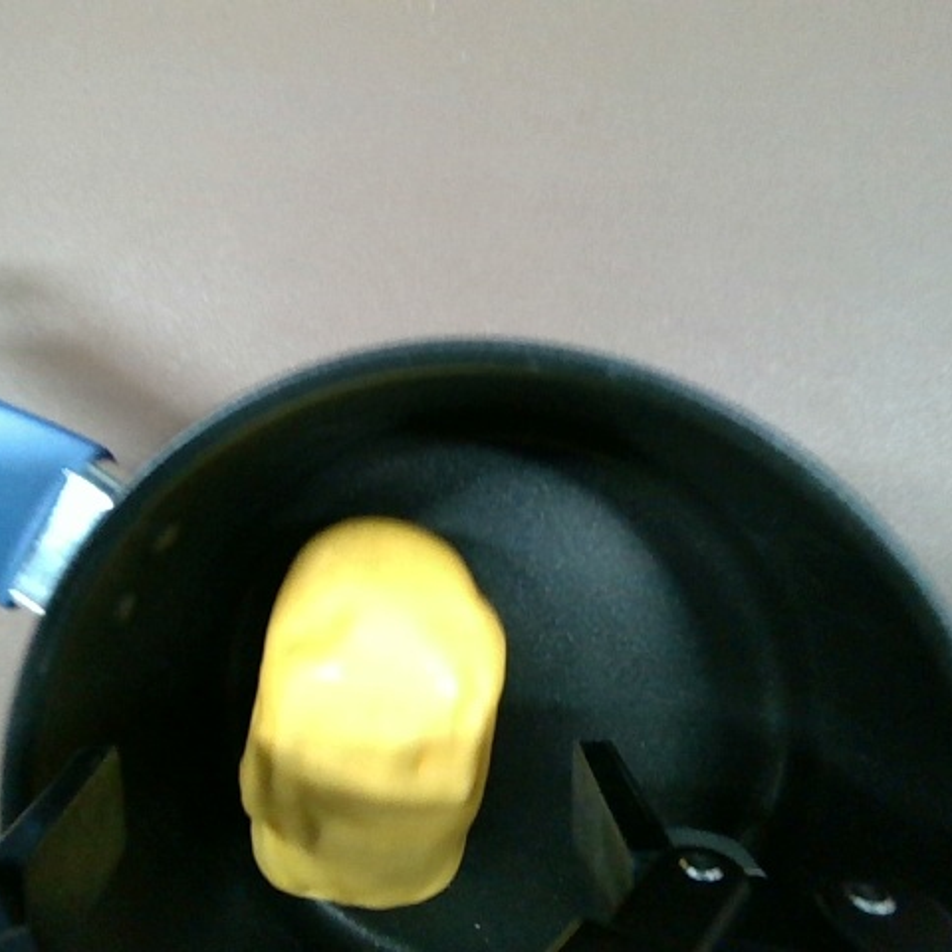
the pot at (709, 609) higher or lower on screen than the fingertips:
higher
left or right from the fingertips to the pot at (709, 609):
right
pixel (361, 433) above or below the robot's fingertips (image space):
above
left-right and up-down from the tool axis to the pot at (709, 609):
9.0 centimeters right, 2.3 centimeters up
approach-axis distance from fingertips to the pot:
3.3 centimeters
